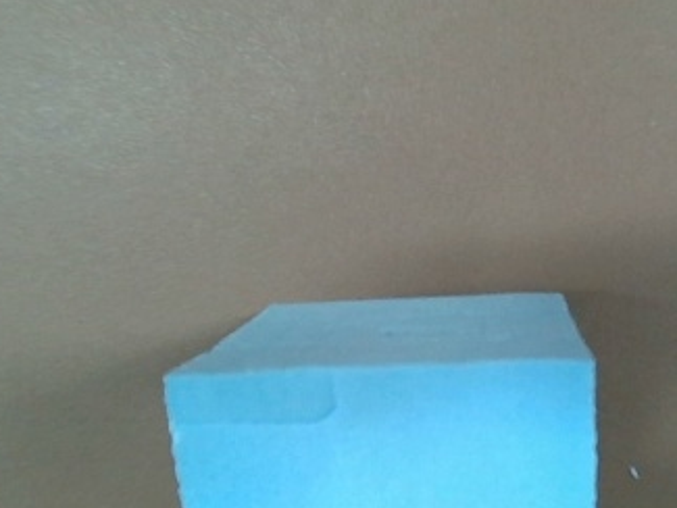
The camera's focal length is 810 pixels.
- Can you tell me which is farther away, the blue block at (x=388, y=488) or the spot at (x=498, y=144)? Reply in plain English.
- Probably the spot at (x=498, y=144).
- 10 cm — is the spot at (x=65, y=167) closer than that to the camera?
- no
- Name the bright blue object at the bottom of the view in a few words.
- A box-shaped block
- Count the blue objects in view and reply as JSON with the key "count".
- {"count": 1}
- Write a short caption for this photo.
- Object on a plain brown surface
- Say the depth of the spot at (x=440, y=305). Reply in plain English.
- It's about 17.3 cm away.
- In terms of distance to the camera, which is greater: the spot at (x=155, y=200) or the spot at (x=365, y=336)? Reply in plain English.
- Farther: the spot at (x=155, y=200)
